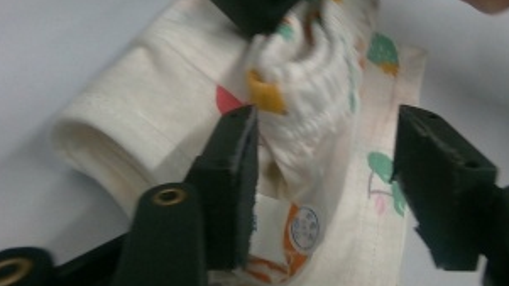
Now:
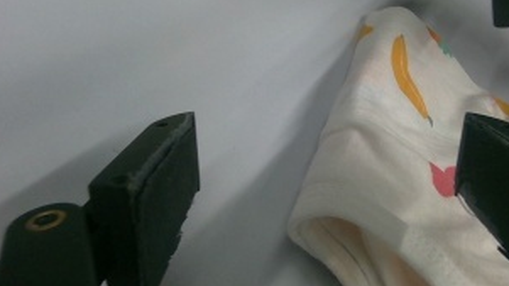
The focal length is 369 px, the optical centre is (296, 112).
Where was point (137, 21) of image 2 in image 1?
out of view
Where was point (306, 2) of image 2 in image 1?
out of view
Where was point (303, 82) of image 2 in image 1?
[134, 24]
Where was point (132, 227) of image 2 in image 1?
on the gripper
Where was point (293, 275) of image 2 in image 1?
[84, 206]
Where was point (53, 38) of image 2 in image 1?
out of view
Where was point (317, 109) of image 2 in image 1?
hidden
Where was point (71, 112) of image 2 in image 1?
out of view
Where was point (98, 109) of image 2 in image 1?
out of view
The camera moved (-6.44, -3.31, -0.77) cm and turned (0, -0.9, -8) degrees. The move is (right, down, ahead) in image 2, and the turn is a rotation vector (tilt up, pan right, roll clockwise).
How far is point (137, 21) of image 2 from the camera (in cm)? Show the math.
In image 1: out of view, so can't triangulate
Depth ≈ 14.2 cm
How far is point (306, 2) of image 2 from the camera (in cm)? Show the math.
In image 1: out of view, so can't triangulate
Depth ≈ 19.9 cm
